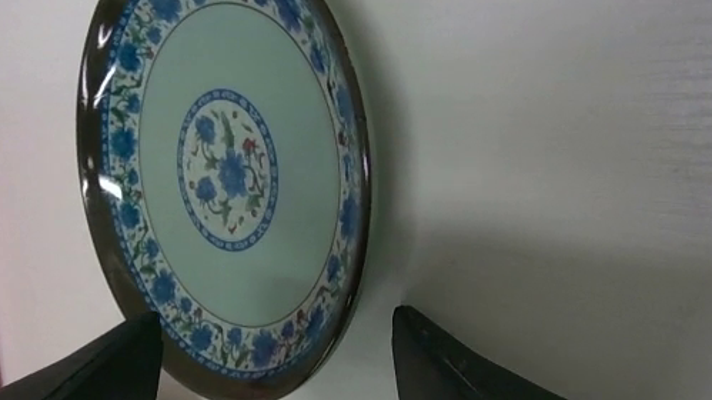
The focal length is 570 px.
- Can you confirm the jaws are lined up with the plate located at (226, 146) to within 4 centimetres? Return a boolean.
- true
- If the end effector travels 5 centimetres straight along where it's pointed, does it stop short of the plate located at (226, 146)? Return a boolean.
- true
